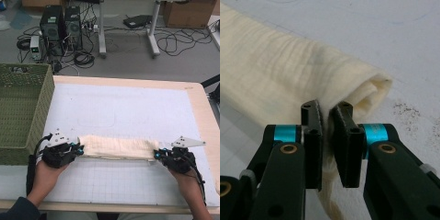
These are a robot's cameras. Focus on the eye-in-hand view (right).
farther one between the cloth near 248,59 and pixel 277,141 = The cloth near 248,59.
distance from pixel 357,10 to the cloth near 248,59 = 137 mm.
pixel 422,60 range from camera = 172 mm.
